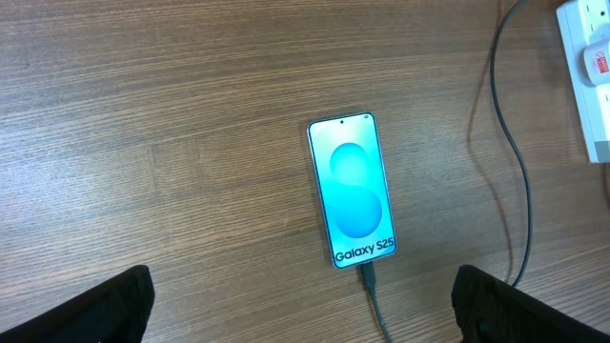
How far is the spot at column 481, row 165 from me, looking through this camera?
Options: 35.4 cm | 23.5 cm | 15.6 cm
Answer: 35.4 cm
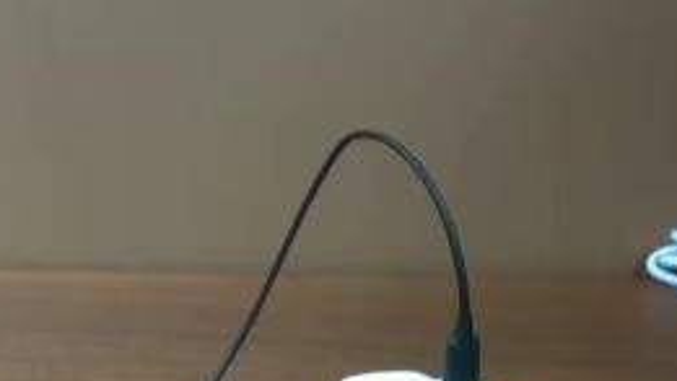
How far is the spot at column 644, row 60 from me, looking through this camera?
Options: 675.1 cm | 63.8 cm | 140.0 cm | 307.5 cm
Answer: 63.8 cm
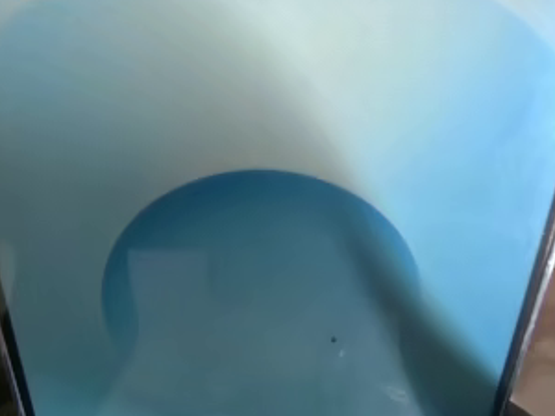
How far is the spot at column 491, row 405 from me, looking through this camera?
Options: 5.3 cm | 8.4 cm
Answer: 8.4 cm
